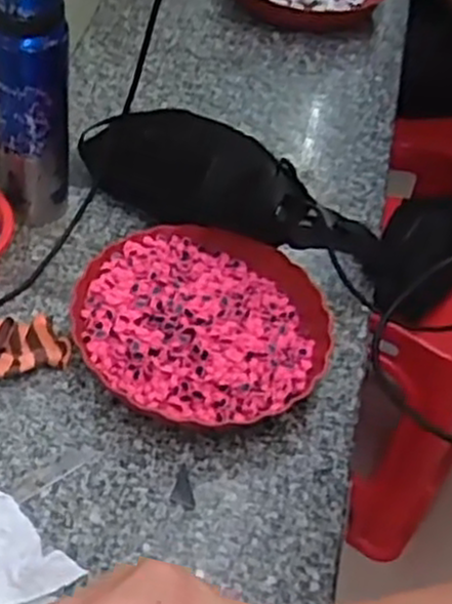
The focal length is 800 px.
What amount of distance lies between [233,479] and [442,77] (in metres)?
0.982

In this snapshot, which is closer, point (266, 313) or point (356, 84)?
point (266, 313)

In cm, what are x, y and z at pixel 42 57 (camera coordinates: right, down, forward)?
(-17.4, -22.8, 74.6)

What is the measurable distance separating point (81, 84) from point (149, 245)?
0.384 metres

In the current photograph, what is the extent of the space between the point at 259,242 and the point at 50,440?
30.1 centimetres

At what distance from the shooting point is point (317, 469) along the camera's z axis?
0.738 m

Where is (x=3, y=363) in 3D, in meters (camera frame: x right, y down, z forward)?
(-0.214, 0.059, 0.744)

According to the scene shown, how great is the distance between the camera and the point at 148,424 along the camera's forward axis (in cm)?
73.7

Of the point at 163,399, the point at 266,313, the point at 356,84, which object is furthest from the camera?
the point at 356,84

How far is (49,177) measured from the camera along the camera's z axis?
34.15 inches

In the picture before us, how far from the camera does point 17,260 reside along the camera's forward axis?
33.65 inches

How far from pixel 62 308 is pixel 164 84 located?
1.439ft

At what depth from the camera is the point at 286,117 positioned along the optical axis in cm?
109.3

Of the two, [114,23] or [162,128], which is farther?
[114,23]

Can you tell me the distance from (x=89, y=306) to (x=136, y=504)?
20.6cm

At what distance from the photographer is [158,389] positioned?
2.378 feet

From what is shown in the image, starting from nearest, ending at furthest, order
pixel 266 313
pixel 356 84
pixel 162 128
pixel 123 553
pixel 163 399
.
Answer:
pixel 123 553 < pixel 163 399 < pixel 266 313 < pixel 162 128 < pixel 356 84

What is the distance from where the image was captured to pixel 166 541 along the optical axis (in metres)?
0.662

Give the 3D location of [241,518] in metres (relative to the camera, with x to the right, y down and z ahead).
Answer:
(0.012, 0.187, 0.690)

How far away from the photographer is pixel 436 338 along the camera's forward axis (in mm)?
1235

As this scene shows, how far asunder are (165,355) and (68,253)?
0.687ft

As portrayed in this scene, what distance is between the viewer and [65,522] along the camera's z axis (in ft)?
2.156
